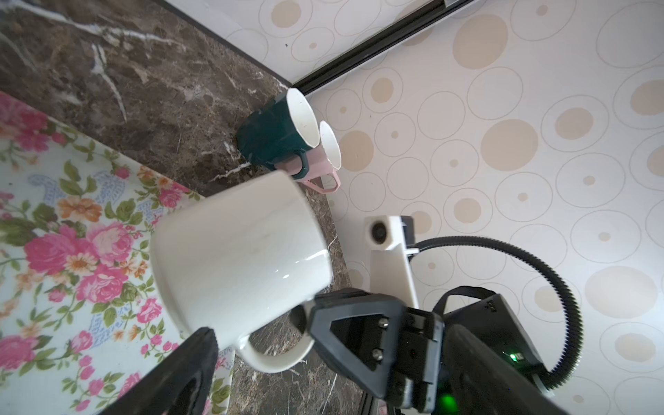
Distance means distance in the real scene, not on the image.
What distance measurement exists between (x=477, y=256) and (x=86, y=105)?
0.71 metres

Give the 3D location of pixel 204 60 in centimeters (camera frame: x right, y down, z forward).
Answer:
(-18.8, -20.7, 34.8)

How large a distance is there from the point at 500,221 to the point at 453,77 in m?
0.33

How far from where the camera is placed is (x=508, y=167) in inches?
20.47

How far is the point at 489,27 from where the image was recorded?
0.50 m

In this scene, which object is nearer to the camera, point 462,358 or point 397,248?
point 462,358

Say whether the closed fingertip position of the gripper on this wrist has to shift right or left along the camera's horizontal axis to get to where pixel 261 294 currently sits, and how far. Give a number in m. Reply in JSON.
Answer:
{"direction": "left", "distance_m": 0.035}

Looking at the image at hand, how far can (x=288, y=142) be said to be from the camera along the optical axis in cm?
32.6

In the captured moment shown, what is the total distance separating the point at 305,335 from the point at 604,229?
65.7 cm

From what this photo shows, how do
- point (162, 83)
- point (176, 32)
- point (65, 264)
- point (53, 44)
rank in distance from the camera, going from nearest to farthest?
1. point (65, 264)
2. point (53, 44)
3. point (162, 83)
4. point (176, 32)

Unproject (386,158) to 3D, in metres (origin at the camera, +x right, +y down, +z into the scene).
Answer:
(0.152, -0.123, 0.619)

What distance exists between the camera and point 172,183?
9.45 inches

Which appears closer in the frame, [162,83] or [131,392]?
[131,392]

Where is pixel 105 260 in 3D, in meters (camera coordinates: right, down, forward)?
(-0.181, 0.040, 0.187)

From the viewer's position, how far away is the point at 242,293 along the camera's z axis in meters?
0.12

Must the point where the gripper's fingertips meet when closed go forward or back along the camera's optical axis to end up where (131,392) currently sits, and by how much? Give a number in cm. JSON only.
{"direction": "back", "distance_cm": 3.1}

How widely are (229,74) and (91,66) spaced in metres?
0.20

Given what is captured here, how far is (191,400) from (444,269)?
2.060 ft

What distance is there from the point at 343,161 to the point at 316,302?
0.54m

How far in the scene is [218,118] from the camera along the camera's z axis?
0.34 meters

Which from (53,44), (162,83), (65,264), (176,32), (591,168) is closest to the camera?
(65,264)

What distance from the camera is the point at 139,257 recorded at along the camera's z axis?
0.21m

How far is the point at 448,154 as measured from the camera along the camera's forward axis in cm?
56.2

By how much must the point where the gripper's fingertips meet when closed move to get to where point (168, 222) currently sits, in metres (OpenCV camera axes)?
(-0.083, -0.044, 0.027)

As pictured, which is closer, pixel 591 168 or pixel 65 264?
pixel 65 264

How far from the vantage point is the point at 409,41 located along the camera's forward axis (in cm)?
56.5

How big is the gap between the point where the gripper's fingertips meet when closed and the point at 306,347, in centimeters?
7.0
